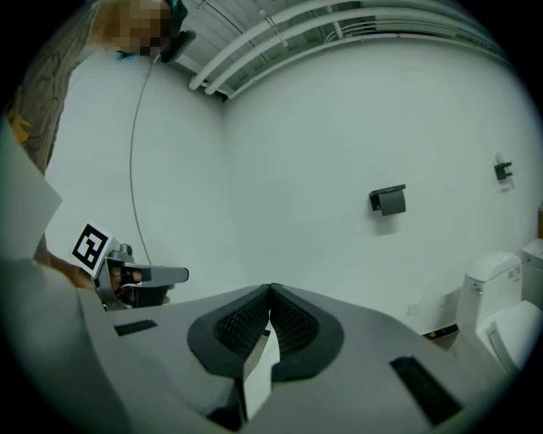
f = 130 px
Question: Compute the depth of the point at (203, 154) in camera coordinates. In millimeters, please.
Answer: 985

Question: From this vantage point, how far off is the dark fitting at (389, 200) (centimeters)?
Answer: 48.9

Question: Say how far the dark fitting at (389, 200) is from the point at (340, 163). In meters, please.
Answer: 0.361

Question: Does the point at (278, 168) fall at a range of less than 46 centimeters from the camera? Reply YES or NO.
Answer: NO

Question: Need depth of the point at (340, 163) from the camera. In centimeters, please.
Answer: 70.1

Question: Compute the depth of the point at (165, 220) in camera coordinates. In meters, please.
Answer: 0.645

